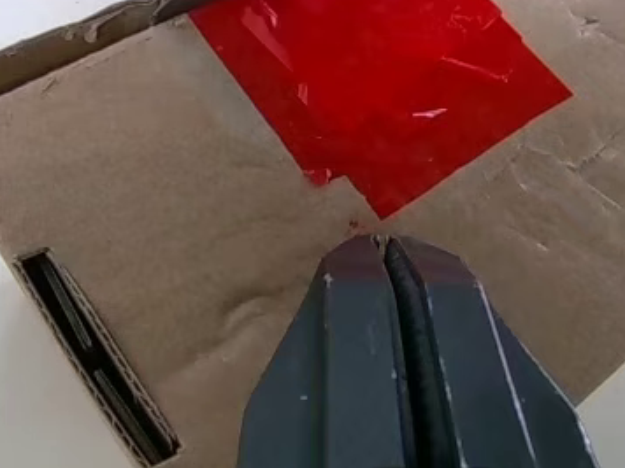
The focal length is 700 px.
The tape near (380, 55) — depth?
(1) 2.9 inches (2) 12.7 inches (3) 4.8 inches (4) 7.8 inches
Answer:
3
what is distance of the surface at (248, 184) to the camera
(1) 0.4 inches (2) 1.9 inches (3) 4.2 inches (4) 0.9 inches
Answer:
3
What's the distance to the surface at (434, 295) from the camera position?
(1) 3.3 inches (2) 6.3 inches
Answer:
1
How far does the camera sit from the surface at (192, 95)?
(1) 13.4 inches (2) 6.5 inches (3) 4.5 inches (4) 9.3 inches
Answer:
3
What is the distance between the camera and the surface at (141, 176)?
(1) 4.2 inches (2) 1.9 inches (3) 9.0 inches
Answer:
1
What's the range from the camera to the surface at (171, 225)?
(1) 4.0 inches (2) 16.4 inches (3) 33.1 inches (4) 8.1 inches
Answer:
1
